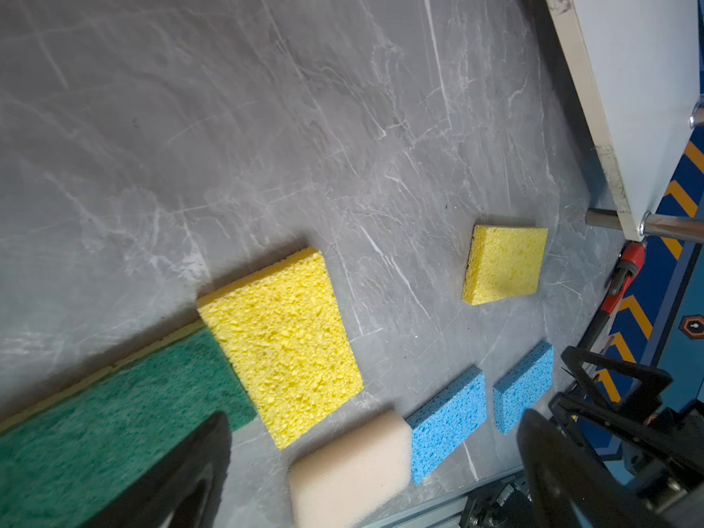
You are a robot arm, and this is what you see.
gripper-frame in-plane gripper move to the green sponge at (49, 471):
left by 15.3 centimetres and down by 5.8 centimetres
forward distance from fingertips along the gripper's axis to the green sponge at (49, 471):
1.9 centimetres
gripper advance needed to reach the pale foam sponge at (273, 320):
8.6 centimetres
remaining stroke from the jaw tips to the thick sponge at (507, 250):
21.8 centimetres
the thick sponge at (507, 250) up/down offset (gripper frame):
down by 4.3 centimetres
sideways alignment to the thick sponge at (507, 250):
right by 13.7 centimetres
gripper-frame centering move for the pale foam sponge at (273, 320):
left by 6.4 centimetres and down by 2.7 centimetres
